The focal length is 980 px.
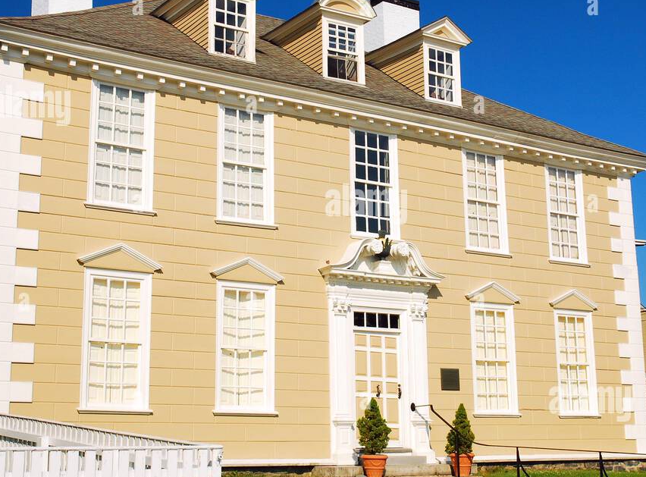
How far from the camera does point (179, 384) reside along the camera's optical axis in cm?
1745

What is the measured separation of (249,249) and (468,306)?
5341mm

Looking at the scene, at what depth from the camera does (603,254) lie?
2391 cm

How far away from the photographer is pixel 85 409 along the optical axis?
1647 cm

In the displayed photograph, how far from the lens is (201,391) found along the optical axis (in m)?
17.7

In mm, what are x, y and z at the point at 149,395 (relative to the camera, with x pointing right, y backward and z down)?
(-2980, -17098, 2704)

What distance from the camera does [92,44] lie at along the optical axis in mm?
17464

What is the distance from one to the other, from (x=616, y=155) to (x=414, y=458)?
9.61 meters

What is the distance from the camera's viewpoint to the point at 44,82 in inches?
681

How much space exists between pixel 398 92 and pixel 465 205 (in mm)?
3182

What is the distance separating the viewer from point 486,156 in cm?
2253

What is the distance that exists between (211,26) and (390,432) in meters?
8.91

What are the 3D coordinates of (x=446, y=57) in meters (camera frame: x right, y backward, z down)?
(2.99, -23.63, -4.37)

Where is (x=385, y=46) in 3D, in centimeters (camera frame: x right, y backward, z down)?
(155, -2437, -476)

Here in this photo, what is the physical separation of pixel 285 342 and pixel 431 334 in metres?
3.47

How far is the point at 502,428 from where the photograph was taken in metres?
21.1

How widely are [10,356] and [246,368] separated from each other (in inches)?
169

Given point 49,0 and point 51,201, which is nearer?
point 51,201

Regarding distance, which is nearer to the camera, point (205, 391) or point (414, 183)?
point (205, 391)

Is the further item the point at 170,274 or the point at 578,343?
the point at 578,343

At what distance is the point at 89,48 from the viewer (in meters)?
17.5
